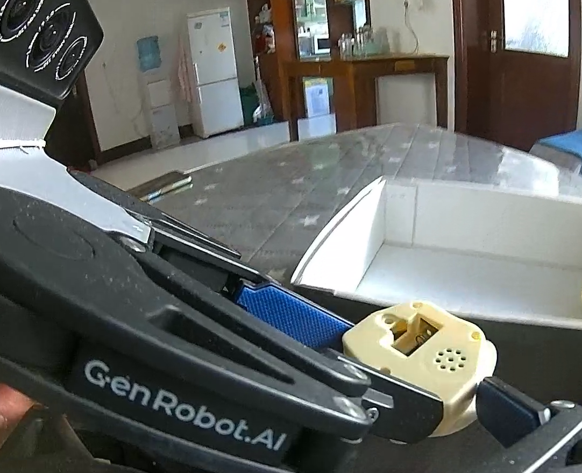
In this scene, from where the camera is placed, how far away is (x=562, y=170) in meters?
0.558

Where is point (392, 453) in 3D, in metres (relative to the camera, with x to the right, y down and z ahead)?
(0.055, 0.120, 0.194)

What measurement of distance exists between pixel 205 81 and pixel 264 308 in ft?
14.749

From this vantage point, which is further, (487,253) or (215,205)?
(215,205)

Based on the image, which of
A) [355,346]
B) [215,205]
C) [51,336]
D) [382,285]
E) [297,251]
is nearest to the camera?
[51,336]

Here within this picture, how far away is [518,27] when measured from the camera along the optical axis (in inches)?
79.65

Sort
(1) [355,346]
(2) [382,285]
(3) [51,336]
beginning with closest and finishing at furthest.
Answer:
(3) [51,336], (1) [355,346], (2) [382,285]

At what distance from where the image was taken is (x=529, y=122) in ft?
6.769

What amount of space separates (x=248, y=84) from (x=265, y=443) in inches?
191.80

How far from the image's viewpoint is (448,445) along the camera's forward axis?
0.191 m

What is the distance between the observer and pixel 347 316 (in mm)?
221

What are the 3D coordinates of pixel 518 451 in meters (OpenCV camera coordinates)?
(0.043, 0.040, 0.059)

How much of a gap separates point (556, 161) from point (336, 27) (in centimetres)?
278.8

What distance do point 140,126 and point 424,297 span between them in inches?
187.29

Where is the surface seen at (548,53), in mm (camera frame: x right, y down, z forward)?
(1441, -1128, 1805)

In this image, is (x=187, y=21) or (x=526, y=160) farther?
(x=187, y=21)

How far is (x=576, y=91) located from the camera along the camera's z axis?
155.0cm

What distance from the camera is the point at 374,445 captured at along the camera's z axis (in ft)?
0.659

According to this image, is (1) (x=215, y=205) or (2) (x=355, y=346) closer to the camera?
(2) (x=355, y=346)

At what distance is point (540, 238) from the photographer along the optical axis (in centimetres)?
32.5

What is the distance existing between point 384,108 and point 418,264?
2749mm

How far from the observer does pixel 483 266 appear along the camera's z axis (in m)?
0.342

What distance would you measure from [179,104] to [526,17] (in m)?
3.718
